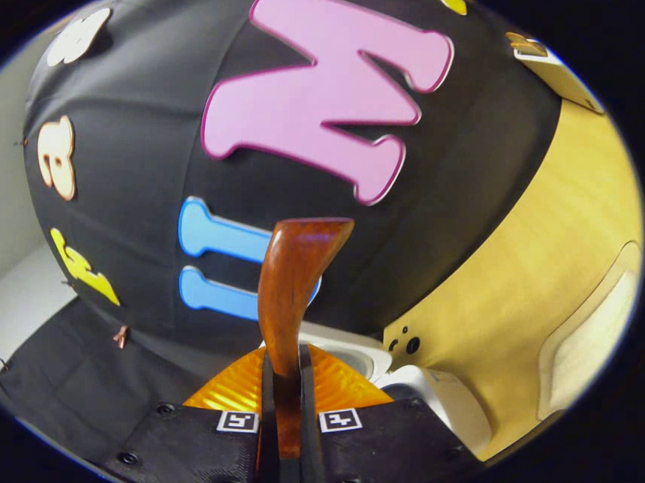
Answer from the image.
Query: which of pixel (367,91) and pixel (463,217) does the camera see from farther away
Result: pixel (463,217)
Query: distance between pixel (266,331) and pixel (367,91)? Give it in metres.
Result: 0.330
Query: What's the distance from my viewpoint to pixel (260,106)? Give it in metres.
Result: 0.264
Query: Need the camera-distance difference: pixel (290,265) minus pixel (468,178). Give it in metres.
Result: -0.280
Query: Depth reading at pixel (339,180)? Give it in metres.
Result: 0.341
